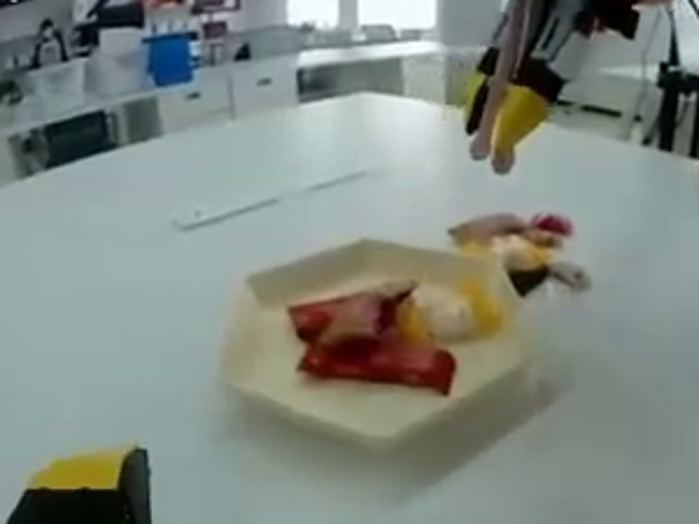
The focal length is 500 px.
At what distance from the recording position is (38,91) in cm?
191.5

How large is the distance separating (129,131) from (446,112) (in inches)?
96.58

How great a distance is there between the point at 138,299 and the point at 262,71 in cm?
246.1

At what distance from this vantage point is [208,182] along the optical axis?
72.1 centimetres

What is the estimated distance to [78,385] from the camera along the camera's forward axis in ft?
1.048

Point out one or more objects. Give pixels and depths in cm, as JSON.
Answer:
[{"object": "big white table", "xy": [15, 352], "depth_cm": 35.7}]

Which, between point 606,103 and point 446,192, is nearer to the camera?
point 446,192

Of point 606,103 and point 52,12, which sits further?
point 52,12

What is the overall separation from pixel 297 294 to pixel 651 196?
1.544 feet

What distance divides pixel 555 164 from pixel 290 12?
19.090 ft

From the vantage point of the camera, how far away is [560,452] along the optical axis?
9.29 inches

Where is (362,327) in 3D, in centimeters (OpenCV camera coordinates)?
(0.7, 4.0, 30.2)

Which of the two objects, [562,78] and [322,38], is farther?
[322,38]

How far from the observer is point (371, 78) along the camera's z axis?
11.639ft

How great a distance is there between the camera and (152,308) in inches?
16.17

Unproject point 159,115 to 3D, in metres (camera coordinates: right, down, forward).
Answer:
(-0.977, -0.718, 2.285)

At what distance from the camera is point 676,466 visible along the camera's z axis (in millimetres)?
207

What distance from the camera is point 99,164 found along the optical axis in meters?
0.928
